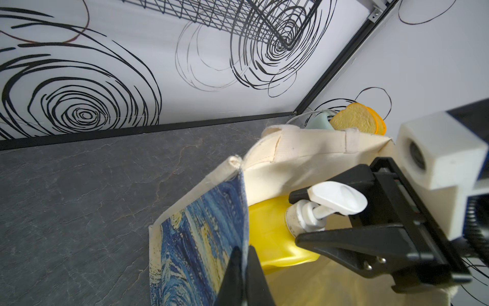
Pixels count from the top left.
How far forward is the yellow bottle at x=266, y=233, measured from the fingertips along where the gripper points in inches? Answer in JSON. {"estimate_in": 2.2}
Is the yellow bottle at x=266, y=233 to your left, gripper-wise? Answer in JSON. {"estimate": false}
